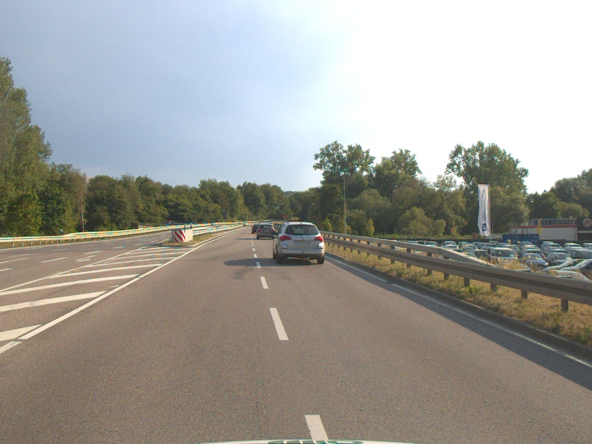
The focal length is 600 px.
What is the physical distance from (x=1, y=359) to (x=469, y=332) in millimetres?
6105

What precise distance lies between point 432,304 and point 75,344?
6727 millimetres

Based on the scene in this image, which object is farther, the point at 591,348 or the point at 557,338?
the point at 557,338

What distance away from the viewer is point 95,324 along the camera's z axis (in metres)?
8.79

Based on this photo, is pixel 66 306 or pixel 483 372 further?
pixel 66 306

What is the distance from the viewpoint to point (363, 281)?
52.7 ft

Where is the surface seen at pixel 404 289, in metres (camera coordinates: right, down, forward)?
(2.55, 1.52, 14.07)

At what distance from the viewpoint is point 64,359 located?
659 cm

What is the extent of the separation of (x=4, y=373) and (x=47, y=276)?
11748mm

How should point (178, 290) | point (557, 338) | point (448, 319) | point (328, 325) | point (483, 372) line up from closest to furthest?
1. point (483, 372)
2. point (557, 338)
3. point (328, 325)
4. point (448, 319)
5. point (178, 290)

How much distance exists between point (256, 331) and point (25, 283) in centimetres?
909

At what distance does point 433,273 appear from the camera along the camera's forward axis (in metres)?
15.9

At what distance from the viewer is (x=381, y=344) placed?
764 cm

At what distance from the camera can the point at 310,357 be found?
699cm

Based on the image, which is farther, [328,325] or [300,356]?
[328,325]

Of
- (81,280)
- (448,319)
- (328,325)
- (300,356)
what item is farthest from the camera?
(81,280)

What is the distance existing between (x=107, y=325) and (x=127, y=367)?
2.51m

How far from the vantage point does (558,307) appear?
9.82 metres

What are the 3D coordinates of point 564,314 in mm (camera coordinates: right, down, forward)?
(4025, 1325, 9047)

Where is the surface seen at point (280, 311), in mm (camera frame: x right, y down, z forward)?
(-271, 1472, 10321)

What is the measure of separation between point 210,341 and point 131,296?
4.83 metres

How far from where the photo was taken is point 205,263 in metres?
21.8

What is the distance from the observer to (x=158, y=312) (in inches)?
394
